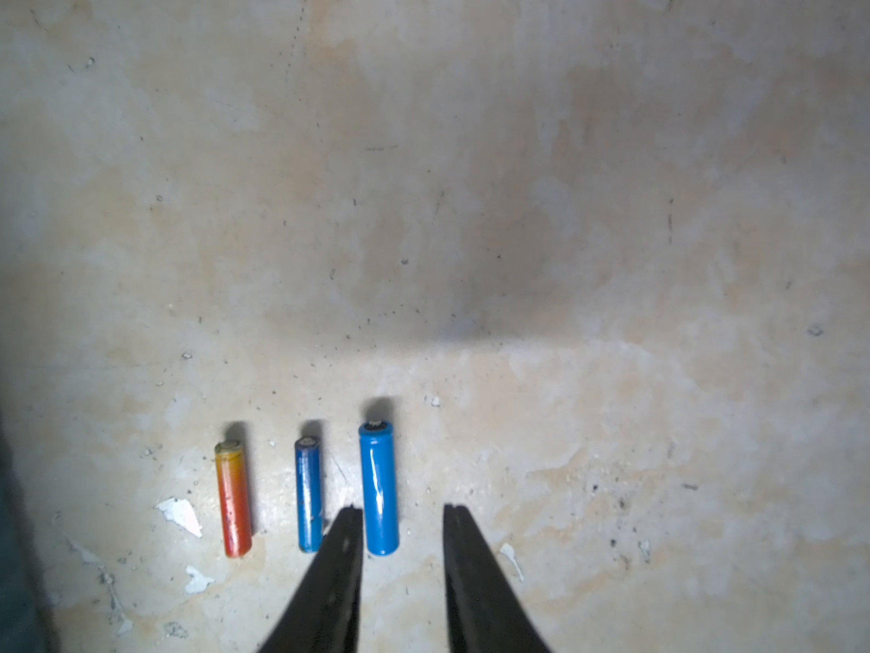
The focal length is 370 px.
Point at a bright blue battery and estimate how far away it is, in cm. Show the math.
Position in the image: (374, 431)
Edges: (375, 421), (382, 555)
Apparent size = √((382 - 375)² + (555 - 421)²) = 134 px
Actual size ≈ 5.0 cm
Depth = focal length · actual size / apparent size = 370 · 5.0 / 134 = 13.8 cm
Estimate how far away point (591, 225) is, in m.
0.151
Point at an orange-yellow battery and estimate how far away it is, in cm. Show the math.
Position in the image: (230, 456)
Edges: (228, 440), (241, 556)
Apparent size = √((241 - 228)² + (556 - 440)²) = 117 px
Actual size ≈ 4.4 cm
Depth = focal length · actual size / apparent size = 370 · 4.4 / 117 = 13.9 cm
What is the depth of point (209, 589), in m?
0.155
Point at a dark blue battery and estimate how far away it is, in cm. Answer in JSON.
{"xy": [306, 447], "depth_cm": 14.3}
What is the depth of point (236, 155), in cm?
13.6
